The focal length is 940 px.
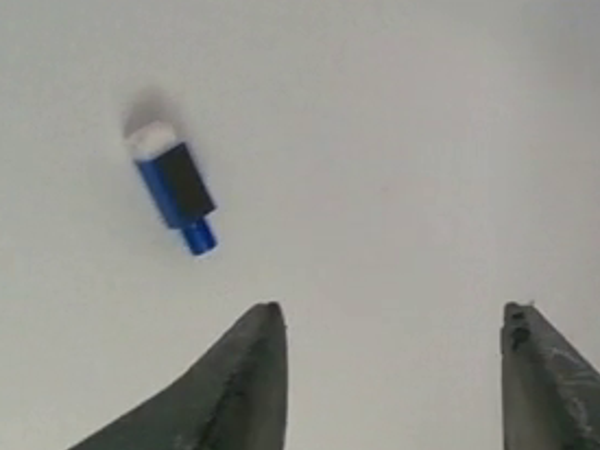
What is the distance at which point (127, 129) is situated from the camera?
10.87 inches

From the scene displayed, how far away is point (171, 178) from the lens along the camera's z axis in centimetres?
27.4

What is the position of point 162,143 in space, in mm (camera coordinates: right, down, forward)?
(-38, -24, 275)

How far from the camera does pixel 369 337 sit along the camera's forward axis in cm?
33.5

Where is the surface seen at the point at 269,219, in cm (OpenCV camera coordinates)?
(-0.9, -0.2, 30.6)

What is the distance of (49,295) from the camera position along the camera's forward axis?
265 millimetres

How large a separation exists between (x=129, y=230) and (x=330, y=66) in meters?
0.090

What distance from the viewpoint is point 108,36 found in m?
0.270

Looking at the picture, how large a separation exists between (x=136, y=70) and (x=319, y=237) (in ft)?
0.276

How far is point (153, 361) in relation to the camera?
286mm

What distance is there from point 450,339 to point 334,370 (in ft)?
0.186

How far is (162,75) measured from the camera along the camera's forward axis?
281 mm

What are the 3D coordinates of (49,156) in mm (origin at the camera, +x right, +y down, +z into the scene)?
(-67, -19, 263)

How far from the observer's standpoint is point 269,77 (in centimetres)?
30.3

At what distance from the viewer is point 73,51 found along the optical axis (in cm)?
26.4
